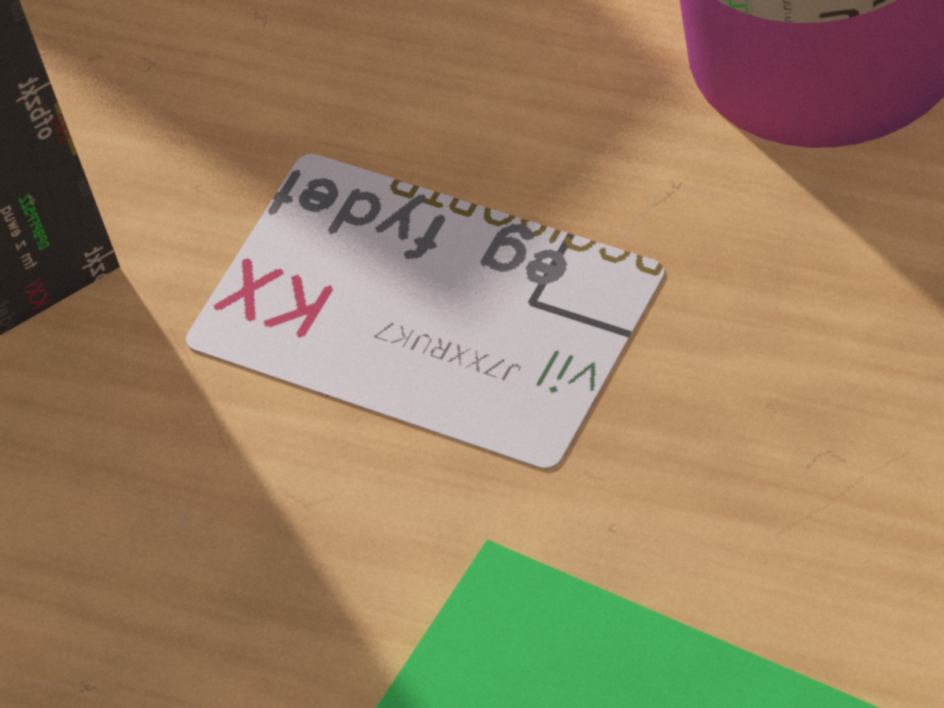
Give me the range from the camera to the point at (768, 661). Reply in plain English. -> The distance between the lens and the point at (768, 661) is 668 mm.
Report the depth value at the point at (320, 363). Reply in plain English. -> From where the picture was taken, the point at (320, 363) is about 728 mm away.
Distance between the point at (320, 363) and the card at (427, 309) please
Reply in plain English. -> The vector from the point at (320, 363) to the card at (427, 309) has a length of 25 mm.
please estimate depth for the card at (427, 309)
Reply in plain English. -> The card at (427, 309) appears at a camera distance of 731 mm.
